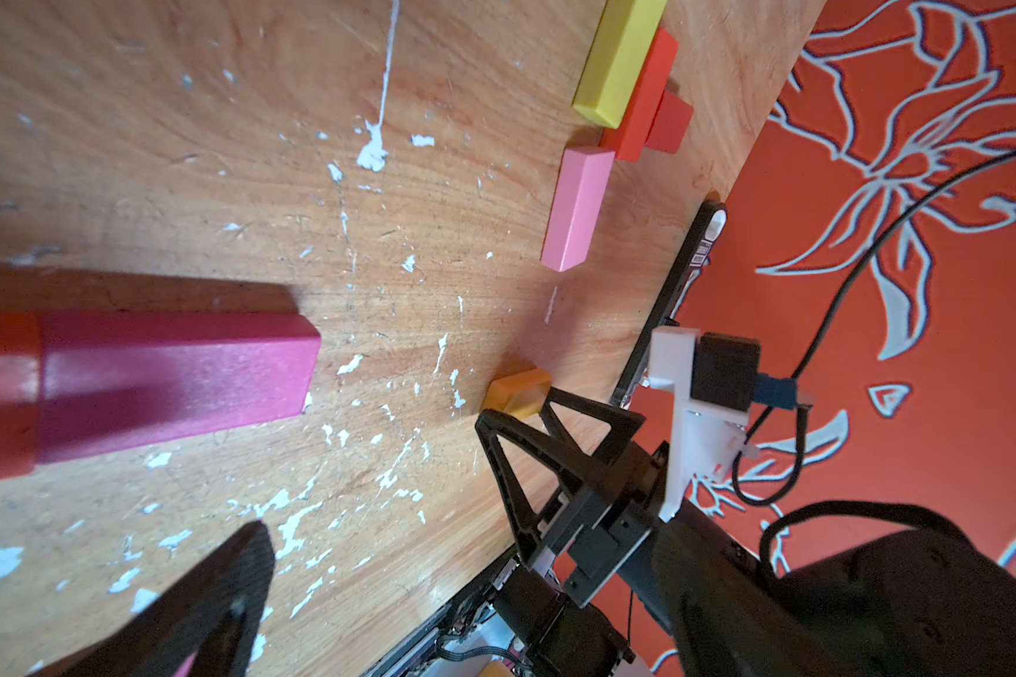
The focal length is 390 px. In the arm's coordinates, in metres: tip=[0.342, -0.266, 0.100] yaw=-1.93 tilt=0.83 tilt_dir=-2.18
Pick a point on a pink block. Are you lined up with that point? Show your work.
Pink block: at (148, 377)
Where the gripper would land if lowered vertically: (297, 371)
Error right in the picture ≈ -0.036 m
Error up in the picture ≈ 0.033 m
Picture right, in the arm's axes = (cos(yaw), sin(yaw)) = (cos(-1.93), sin(-1.93)) = (-0.352, -0.936)
Picture up, in the arm's axes = (-sin(yaw), cos(yaw)) = (0.936, -0.352)
Move = error right × picture right + error up × picture up = -0.036 × (-0.352, -0.936) + 0.033 × (0.936, -0.352) = (0.044, 0.022) m
Goal = tip + move = (0.342, -0.266) + (0.044, 0.022) = (0.386, -0.244) m
Length of the move = √(0.044² + 0.022²) = 0.049 m
Lined up (within 0.02 m)? 0.049 ≥ 0.02, so no
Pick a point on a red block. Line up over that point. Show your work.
Red block: at (628, 135)
Where the gripper would land if lowered vertically: (297, 371)
Error right in the picture ≈ 0.191 m
Error up in the picture ≈ 0.043 m
Picture right, in the arm's axes = (cos(yaw), sin(yaw)) = (cos(-1.93), sin(-1.93)) = (-0.352, -0.936)
Picture up, in the arm's axes = (-sin(yaw), cos(yaw)) = (0.936, -0.352)
Move = error right × picture right + error up × picture up = 0.191 × (-0.352, -0.936) + 0.043 × (0.936, -0.352) = (-0.027, -0.194) m
Goal = tip + move = (0.342, -0.266) + (-0.027, -0.194) = (0.315, -0.460) m
Length of the move = √((-0.027)² + (-0.194)²) = 0.196 m
Lined up before the move (within 0.02 m)? 0.196 ≥ 0.02, so no
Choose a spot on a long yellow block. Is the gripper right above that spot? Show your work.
Long yellow block: at (636, 33)
Where the gripper would land if lowered vertically: (297, 371)
Error right in the picture ≈ 0.177 m
Error up in the picture ≈ 0.087 m
Picture right, in the arm's axes = (cos(yaw), sin(yaw)) = (cos(-1.93), sin(-1.93)) = (-0.352, -0.936)
Picture up, in the arm's axes = (-sin(yaw), cos(yaw)) = (0.936, -0.352)
Move = error right × picture right + error up × picture up = 0.177 × (-0.352, -0.936) + 0.087 × (0.936, -0.352) = (0.019, -0.196) m
Goal = tip + move = (0.342, -0.266) + (0.019, -0.196) = (0.361, -0.462) m
Length of the move = √(0.019² + (-0.196)²) = 0.197 m
Lined up (within 0.02 m)? 0.197 ≥ 0.02, so no
